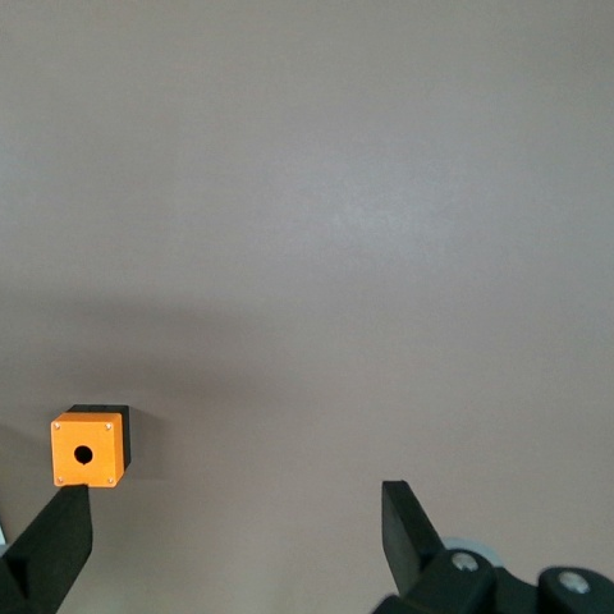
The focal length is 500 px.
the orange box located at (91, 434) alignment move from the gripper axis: 18.7 cm left and 12.7 cm down
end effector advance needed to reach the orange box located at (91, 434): 38.4 cm
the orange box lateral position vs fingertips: 18.7 cm left
